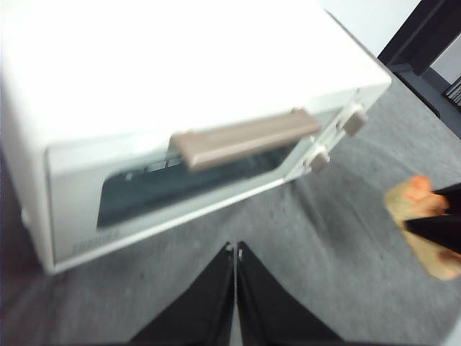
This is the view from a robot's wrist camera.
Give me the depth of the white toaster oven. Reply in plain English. Somewhere near 7.7 inches.
